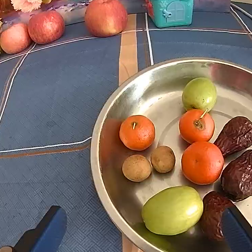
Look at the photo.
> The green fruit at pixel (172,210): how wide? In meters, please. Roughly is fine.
0.05 meters
